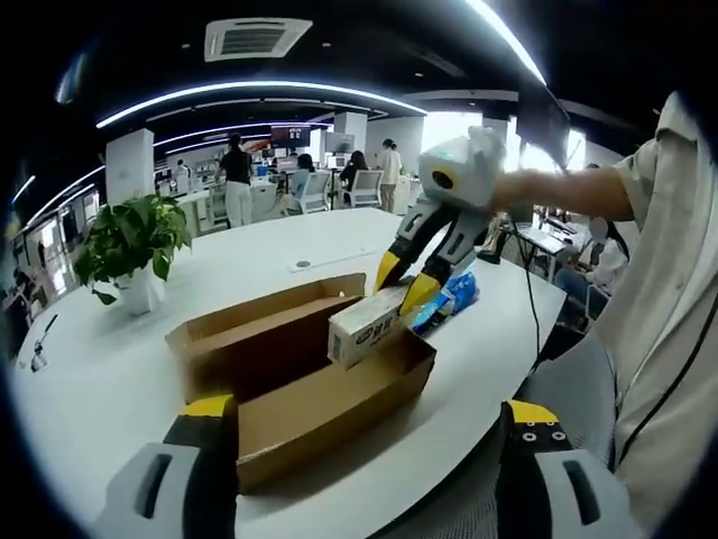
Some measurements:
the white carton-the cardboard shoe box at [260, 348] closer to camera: white carton
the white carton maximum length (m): 0.103
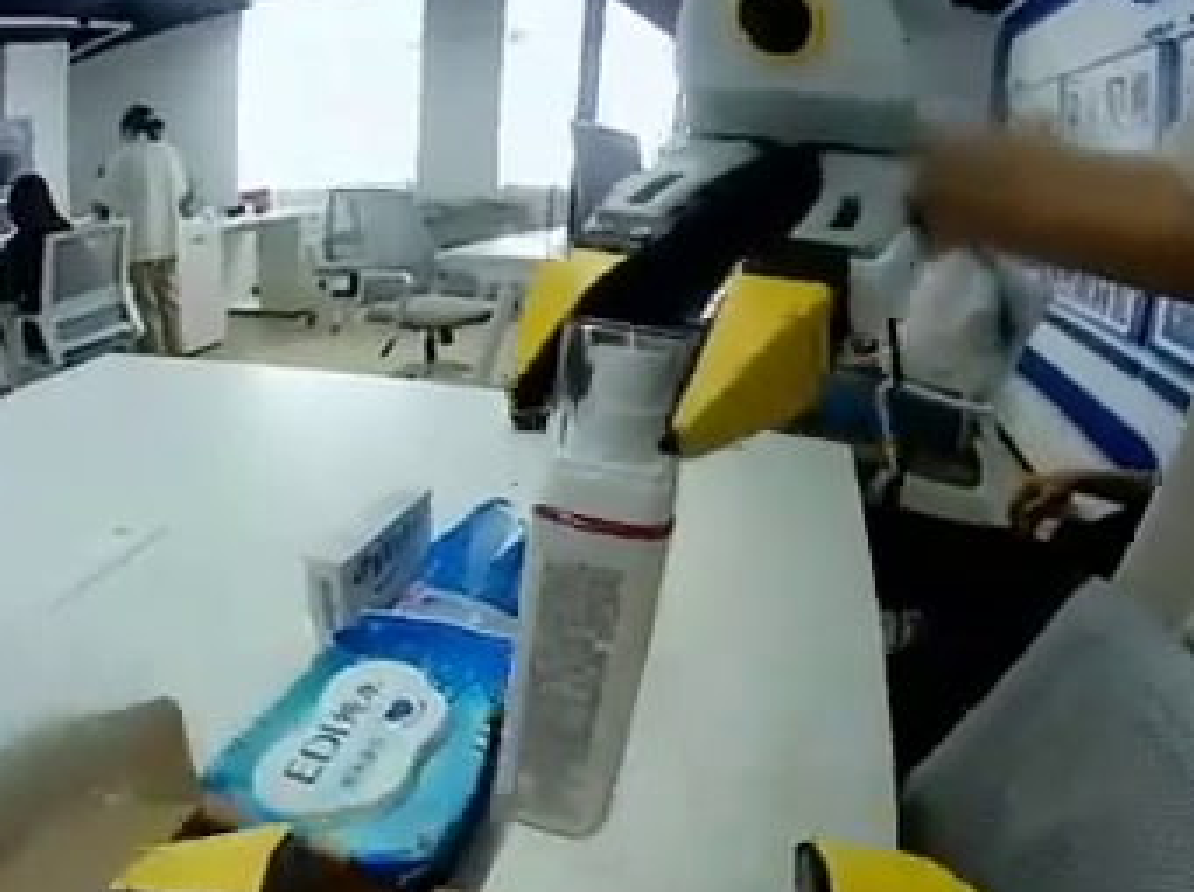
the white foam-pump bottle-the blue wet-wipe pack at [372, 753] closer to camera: white foam-pump bottle
